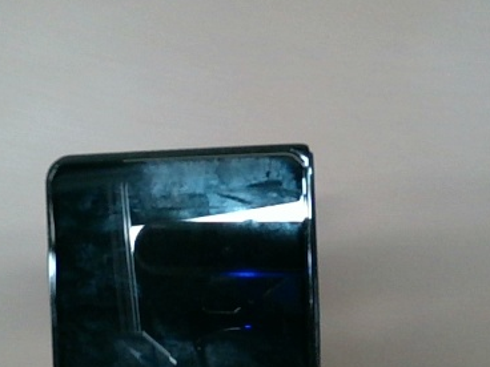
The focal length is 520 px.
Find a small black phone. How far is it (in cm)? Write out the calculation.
Position in the image: (183, 258)
Opposite edges: (55, 363), (317, 354)
Span in pixels = √((317 - 55)² + (363 - 354)²) = 262 px
True span ≈ 6.9 cm
Depth = focal length × true span / span in pixels = 520 × 6.9 / 262 = 13.7 cm
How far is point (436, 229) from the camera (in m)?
0.25
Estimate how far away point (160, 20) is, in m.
0.23
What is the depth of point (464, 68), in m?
0.25
